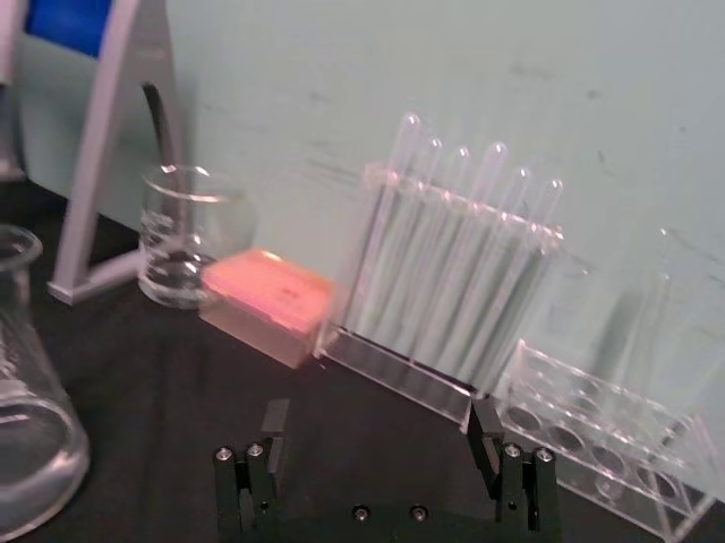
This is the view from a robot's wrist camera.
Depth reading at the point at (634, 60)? The depth is 12.5 in.
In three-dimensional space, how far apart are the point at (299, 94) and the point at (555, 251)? Around 10.6 in.
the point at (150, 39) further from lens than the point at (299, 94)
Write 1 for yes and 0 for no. 0
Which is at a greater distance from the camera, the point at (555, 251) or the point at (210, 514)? That would be the point at (555, 251).
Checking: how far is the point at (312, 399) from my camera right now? About 14.6 in from the camera.
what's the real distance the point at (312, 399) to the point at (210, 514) That's roughly 4.9 in.
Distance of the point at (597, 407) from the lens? Estimated at 15.3 in.
